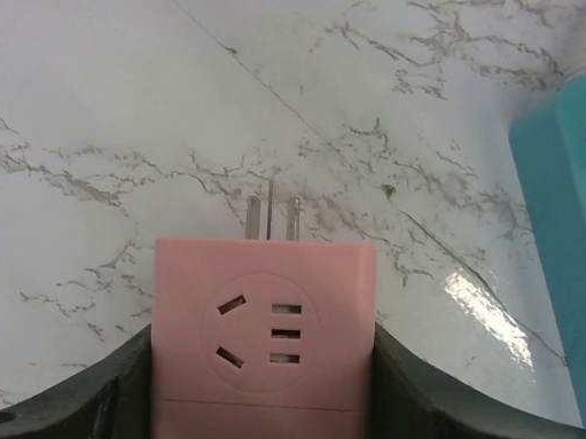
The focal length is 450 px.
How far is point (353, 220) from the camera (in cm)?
17.3
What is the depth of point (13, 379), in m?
0.184
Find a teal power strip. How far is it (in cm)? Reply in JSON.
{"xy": [579, 229], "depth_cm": 14.1}
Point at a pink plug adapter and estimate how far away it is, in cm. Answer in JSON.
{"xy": [259, 288], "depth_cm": 11.6}
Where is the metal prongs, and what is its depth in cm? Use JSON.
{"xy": [270, 216], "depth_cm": 17.6}
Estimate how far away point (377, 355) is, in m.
0.116
